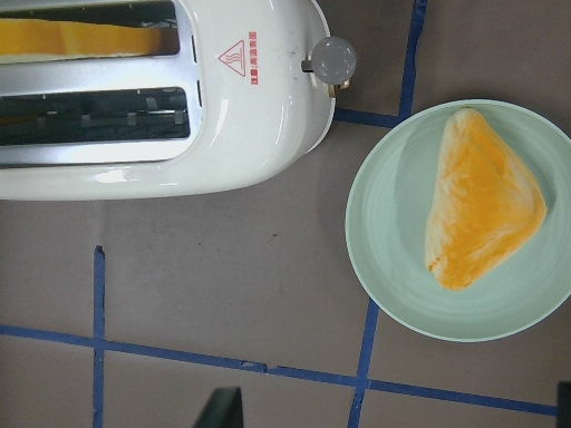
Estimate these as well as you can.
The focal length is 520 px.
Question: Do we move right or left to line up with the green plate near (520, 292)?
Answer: right

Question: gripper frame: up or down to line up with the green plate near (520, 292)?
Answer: down

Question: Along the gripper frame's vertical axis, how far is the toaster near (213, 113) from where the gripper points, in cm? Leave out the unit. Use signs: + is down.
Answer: -9.7

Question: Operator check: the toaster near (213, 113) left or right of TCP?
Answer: left

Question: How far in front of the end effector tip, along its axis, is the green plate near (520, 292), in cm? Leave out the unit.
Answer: 27.4

